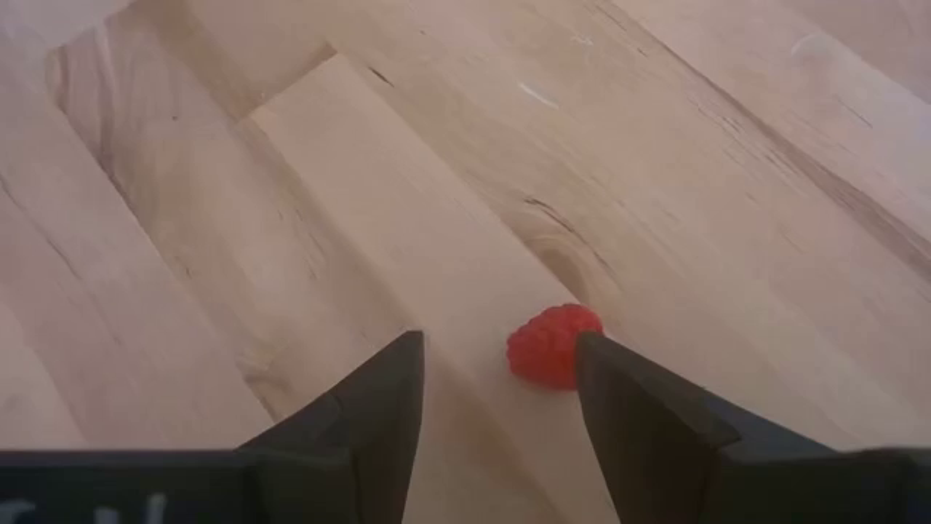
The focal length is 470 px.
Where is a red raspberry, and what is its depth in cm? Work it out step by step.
Pixel: (553, 345)
Edges: (531, 383), (571, 303)
Size in the image = sqrt((571 - 531)**2 + (383 - 303)**2) = 89 px
True size ~ 2.5 cm
Depth = focal length * true size / size in the image = 470 * 2.5 / 89 = 13.2 cm
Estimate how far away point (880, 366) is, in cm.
13.8
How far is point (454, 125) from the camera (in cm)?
16.8
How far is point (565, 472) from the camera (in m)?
0.132
